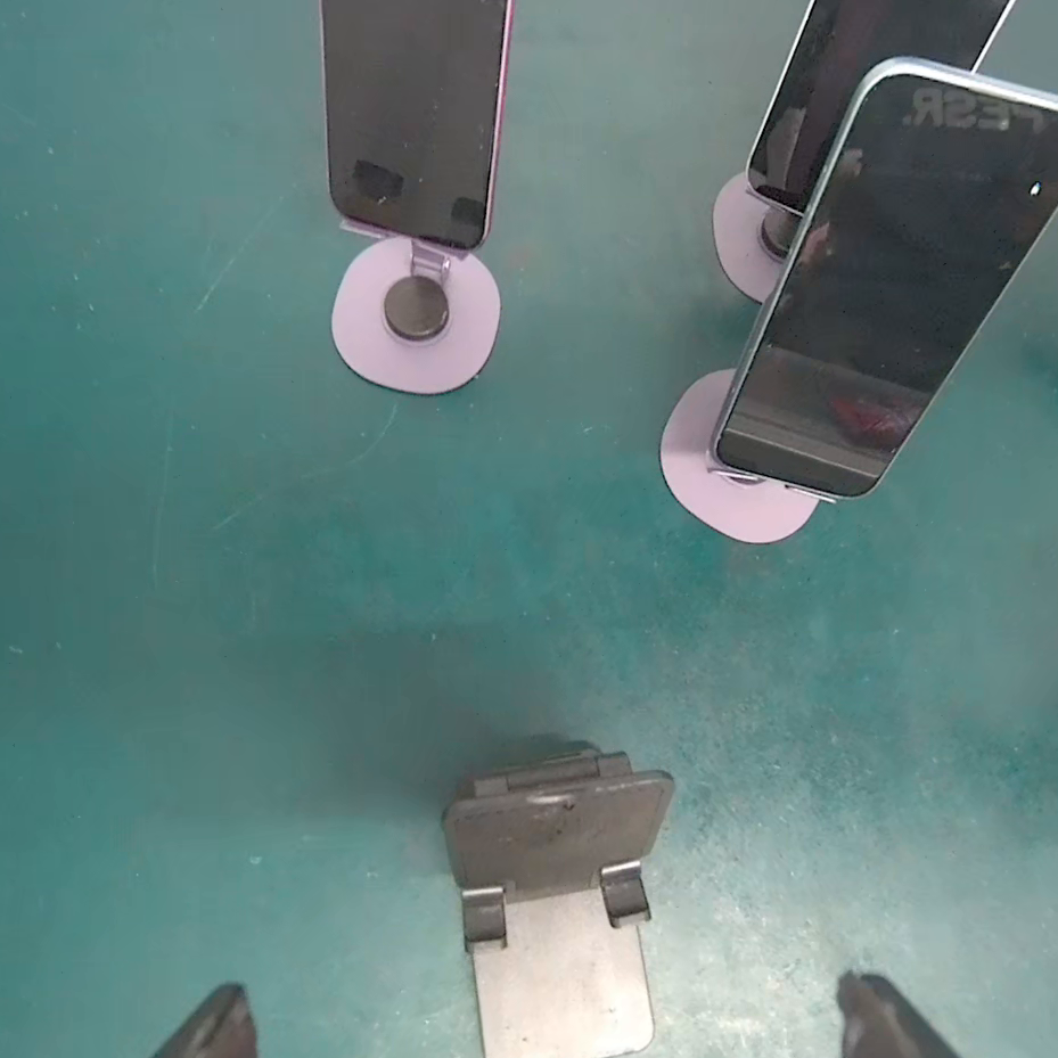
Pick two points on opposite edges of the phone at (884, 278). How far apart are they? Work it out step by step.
Real size: about 7.0 cm
Endpoints: (794, 240), (983, 320)
Size in the image = sqrt((983 - 794)^2 + (320 - 240)^2) = 205 px
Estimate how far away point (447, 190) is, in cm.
27.2
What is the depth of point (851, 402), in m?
0.291
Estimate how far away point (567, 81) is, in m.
0.426
